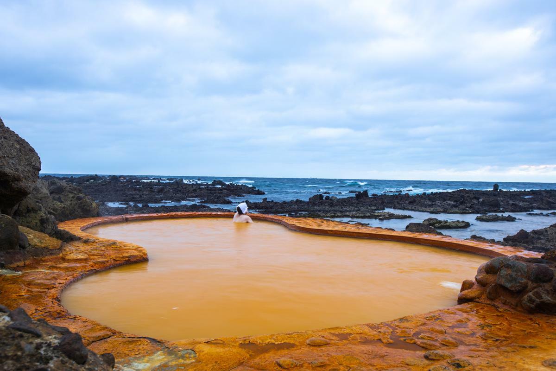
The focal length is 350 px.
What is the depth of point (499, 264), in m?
3.52
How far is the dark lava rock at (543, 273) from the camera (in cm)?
314.6
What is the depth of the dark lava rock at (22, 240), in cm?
423.8
